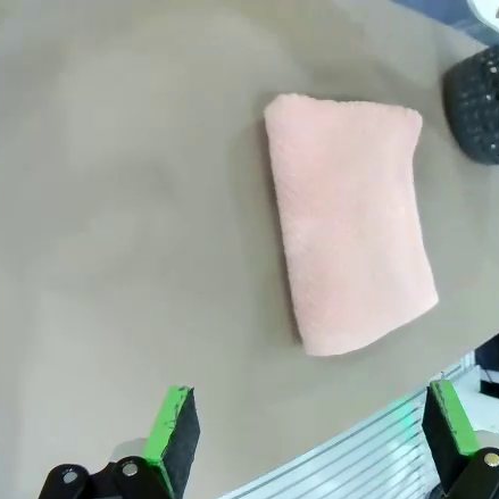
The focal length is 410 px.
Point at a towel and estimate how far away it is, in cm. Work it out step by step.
Position in the image: (360, 273)
Endpoints: (340, 102), (375, 338)
Size in the image = sqrt((375 - 340)**2 + (338 - 102)**2) = 239 px
Actual size ~ 24.5 cm
Distance = focal length * actual size / size in the image = 410 * 24.5 / 239 = 42.0 cm
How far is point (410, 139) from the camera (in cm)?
45.9
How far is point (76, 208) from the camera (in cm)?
29.6
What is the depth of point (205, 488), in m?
0.369
